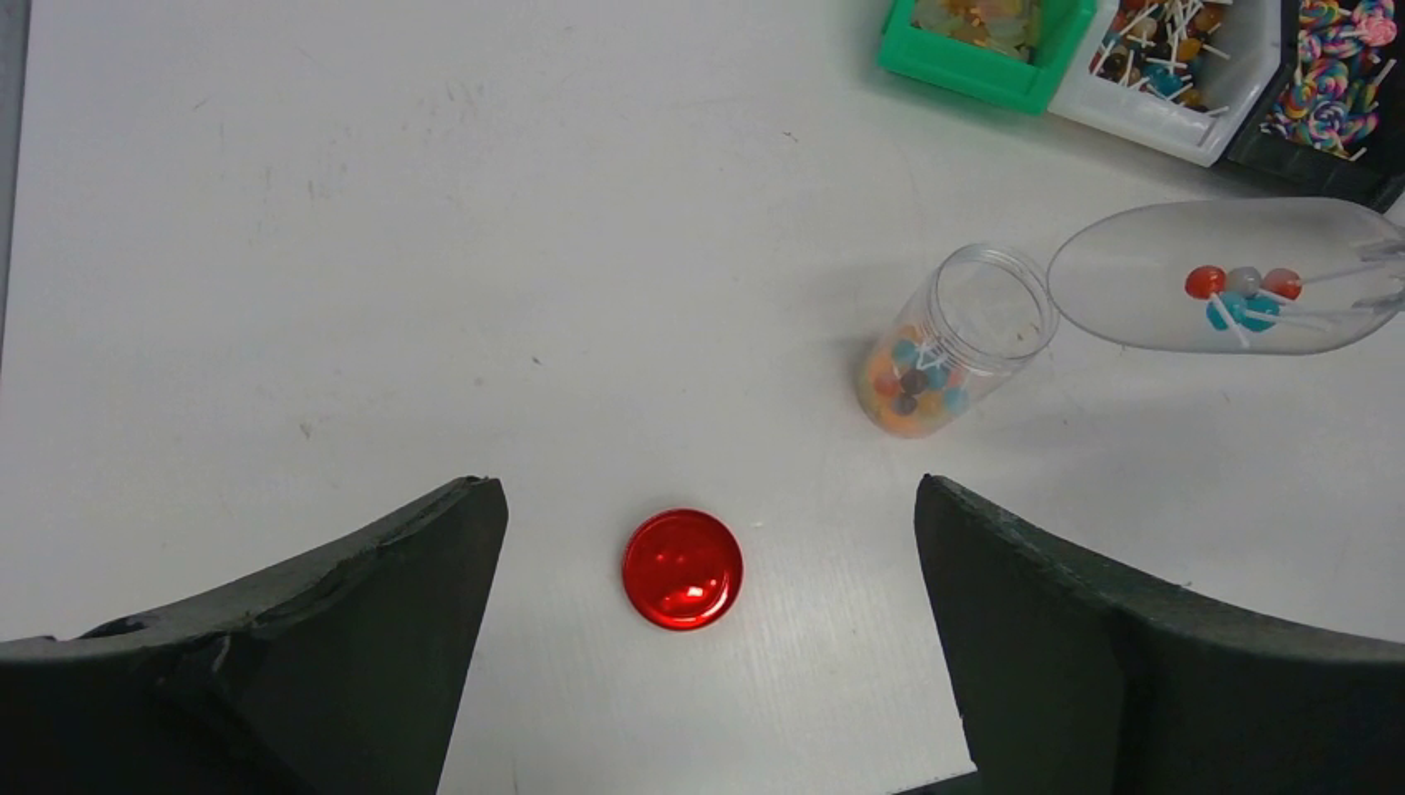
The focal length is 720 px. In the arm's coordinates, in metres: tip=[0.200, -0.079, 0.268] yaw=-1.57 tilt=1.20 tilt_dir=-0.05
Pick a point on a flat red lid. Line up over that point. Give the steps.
Flat red lid: at (681, 568)
Going straight down, the gripper lands at: (657, 586)
Error right in the picture: about 0.012 m
Error up in the picture: about 0.010 m
Picture right, in the arm's axes = (cos(yaw), sin(yaw)) = (cos(-1.57), sin(-1.57)) = (0.001, -1.000)
Picture up, in the arm's axes = (-sin(yaw), cos(yaw)) = (1.000, 0.001)
Move = error right * picture right + error up * picture up = 0.012 * (0.001, -1.000) + 0.010 * (1.000, 0.001) = (0.010, -0.012) m
New position = tip + move = (0.200, -0.079) + (0.010, -0.012) = (0.210, -0.091) m
Distance to move = sqrt(0.010^2 + (-0.012)^2) = 0.016 m
Already lined up (within 0.02 m)? 0.016 < 0.02, so yes
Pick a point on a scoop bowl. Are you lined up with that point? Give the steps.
Scoop bowl: at (1226, 277)
Going straight down, the gripper lands at: (657, 586)
Error right in the picture: about 0.220 m
Error up in the picture: about 0.110 m
Picture right, in the arm's axes = (cos(yaw), sin(yaw)) = (cos(-1.57), sin(-1.57)) = (0.001, -1.000)
Picture up, in the arm's axes = (-sin(yaw), cos(yaw)) = (1.000, 0.001)
Move = error right * picture right + error up * picture up = 0.220 * (0.001, -1.000) + 0.110 * (1.000, 0.001) = (0.110, -0.220) m
New position = tip + move = (0.200, -0.079) + (0.110, -0.220) = (0.310, -0.299) m
Distance to move = sqrt(0.110^2 + (-0.220)^2) = 0.246 m
Lined up (within 0.02 m)? 0.246 >= 0.02, so no
